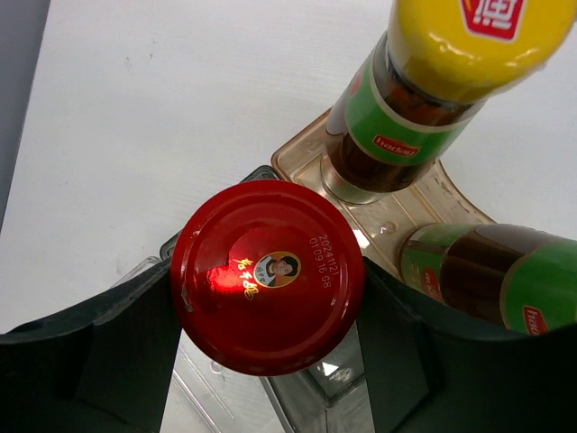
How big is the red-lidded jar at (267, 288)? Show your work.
Physical span ≈ 6.3 cm
Edge pixels: (267, 180), (267, 374)
Span in the image = 374 - 180 = 194 px
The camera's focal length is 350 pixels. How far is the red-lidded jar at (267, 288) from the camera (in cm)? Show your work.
Distance = focal length × physical span / span in the image = 350 × 6.3 / 194 = 11.4 cm
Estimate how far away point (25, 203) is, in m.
0.271
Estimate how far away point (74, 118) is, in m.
0.270
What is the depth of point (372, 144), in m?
0.118
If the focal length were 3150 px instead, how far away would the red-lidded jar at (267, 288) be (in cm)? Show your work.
Distance = focal length × physical span / span in the image = 3150 × 6.3 / 194 = 102.3 cm
